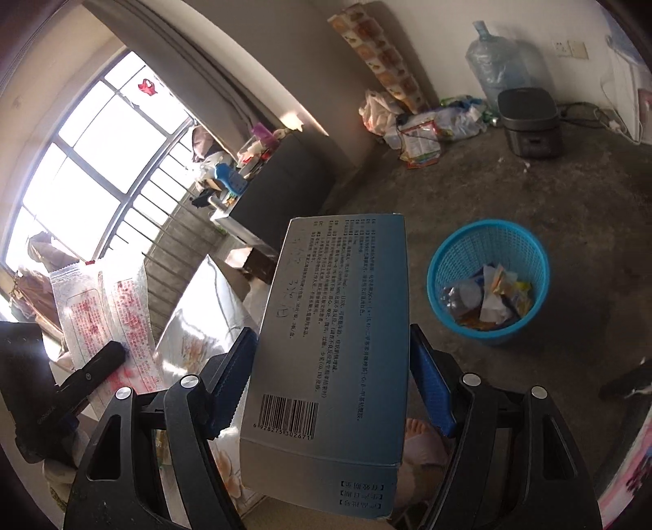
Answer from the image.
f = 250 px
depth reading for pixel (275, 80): 94cm
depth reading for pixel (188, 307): 55cm
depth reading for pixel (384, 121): 117cm
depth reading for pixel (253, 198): 110cm
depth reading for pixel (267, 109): 122cm
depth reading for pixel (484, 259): 52cm
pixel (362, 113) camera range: 118cm
